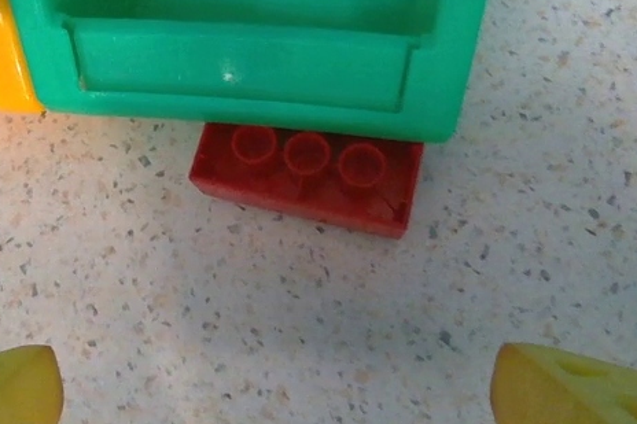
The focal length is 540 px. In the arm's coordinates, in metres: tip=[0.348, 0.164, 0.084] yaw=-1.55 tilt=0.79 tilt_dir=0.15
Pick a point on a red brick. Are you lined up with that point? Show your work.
Red brick: at (306, 173)
Where the gripper would land if it went straight down: (304, 365)
Error right in the image ~ 0.004 m
Error up in the image ~ 0.052 m
Image right, in the arm's axes = (cos(yaw), sin(yaw)) = (cos(-1.55), sin(-1.55)) = (0.021, -1.000)
Image up, in the arm's axes = (-sin(yaw), cos(yaw)) = (1.000, 0.021)
Move = error right * image right + error up * image up = 0.004 * (0.021, -1.000) + 0.052 * (1.000, 0.021) = (0.052, -0.003) m
Goal = tip + move = (0.348, 0.164) + (0.052, -0.003) = (0.400, 0.161) m
Distance to move = sqrt(0.052**2 + (-0.003)**2) = 0.052 m
Lined up (within 0.02 m)? 0.052 >= 0.02, so no
